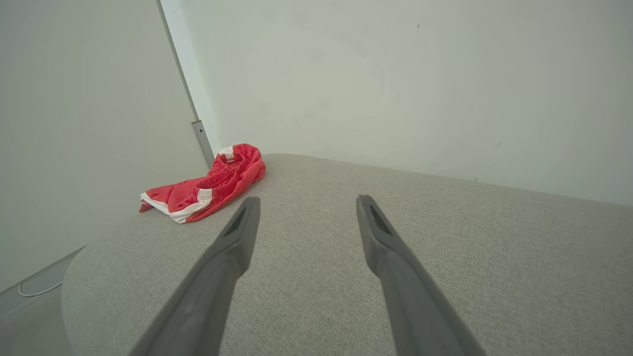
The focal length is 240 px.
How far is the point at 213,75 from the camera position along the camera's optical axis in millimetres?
975

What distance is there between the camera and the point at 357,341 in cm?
17.1

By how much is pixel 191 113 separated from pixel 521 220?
1.170m

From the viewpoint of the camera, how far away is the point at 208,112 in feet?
3.587

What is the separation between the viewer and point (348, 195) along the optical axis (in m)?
0.342

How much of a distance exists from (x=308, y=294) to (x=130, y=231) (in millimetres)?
334

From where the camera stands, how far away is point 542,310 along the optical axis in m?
0.166

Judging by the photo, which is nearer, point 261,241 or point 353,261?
point 353,261

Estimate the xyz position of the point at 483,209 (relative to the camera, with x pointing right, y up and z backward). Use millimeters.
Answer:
(199, -39, -281)

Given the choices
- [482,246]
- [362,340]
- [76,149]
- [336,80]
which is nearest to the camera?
[362,340]

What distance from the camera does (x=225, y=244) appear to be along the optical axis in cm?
7.7

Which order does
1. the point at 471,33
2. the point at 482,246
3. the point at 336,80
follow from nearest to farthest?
the point at 482,246 → the point at 471,33 → the point at 336,80

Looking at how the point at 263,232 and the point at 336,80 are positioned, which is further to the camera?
the point at 336,80

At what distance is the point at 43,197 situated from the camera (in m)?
0.745

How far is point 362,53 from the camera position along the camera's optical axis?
0.572 m

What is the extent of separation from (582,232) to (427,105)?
1.211 feet

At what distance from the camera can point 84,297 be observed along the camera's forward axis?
28.3 centimetres

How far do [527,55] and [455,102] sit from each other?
0.435 ft

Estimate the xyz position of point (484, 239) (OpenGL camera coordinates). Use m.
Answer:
(0.168, -0.062, -0.235)

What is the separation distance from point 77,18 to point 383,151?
41.11 inches

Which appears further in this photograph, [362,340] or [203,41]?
[203,41]

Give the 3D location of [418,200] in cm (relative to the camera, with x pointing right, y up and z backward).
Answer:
(13.4, -3.1, -31.2)

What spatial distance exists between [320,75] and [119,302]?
2.067ft
